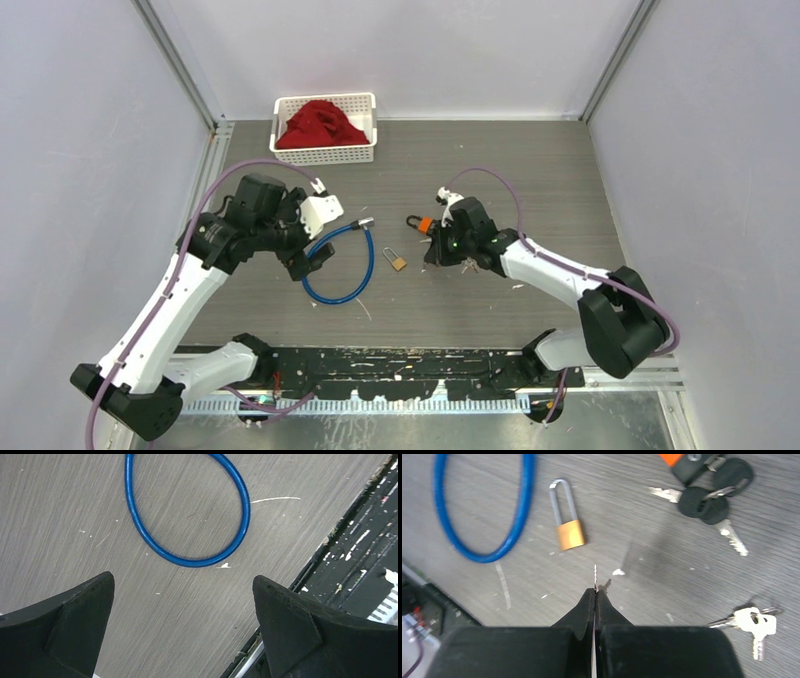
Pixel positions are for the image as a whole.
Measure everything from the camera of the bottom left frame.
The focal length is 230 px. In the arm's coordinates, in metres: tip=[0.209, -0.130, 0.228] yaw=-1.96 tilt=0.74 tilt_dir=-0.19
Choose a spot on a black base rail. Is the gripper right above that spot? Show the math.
Black base rail: pixel (365, 549)
Where the gripper would land: (209, 541)
Offset right in the picture ≈ 0.220 m
Offset up in the picture ≈ -0.008 m
Picture right, in the arm's axes = (cos(yaw), sin(yaw)) = (cos(-1.96), sin(-1.96)) = (-0.379, -0.925)
Picture up, in the arm's axes = (-sin(yaw), cos(yaw)) = (0.925, -0.379)
Move = offset right * picture right + offset up * picture up = 0.220 * (-0.379, -0.925) + (-0.008) * (0.925, -0.379) = (-0.091, -0.200) m
Goal = tip + move = (0.209, -0.130) + (-0.091, -0.200) = (0.118, -0.330) m
Distance to move = sqrt((-0.091)^2 + (-0.200)^2) = 0.220 m
Lined up (within 0.02 m)? 0.220 >= 0.02, so no
